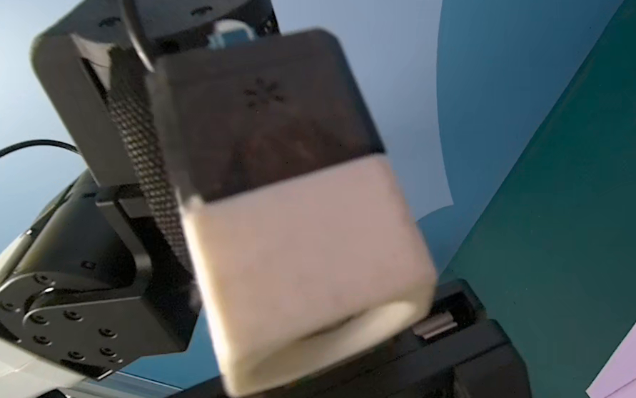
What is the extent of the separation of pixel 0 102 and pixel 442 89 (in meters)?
0.464

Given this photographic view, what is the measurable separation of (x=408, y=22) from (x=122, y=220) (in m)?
0.428

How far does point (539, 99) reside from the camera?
55.9 centimetres

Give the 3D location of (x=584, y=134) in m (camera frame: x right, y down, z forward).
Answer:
(0.291, -0.067, 0.482)

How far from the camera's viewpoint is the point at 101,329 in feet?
0.712

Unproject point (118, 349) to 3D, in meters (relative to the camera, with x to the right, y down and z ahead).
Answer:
(-0.083, 0.061, 0.224)

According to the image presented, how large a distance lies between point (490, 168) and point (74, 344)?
1.648 feet

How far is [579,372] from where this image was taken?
14.20 inches

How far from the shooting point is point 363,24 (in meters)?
0.539

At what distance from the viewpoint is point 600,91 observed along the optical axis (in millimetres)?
482

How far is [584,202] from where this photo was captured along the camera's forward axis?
0.437 metres

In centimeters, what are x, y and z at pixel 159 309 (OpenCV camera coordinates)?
(-5.9, 4.1, 20.1)

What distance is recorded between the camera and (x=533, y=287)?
1.502ft

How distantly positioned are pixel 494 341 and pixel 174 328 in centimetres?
13.5

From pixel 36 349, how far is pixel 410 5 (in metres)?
0.447

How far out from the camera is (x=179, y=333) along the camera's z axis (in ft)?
0.687

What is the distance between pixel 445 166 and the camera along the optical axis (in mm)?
599
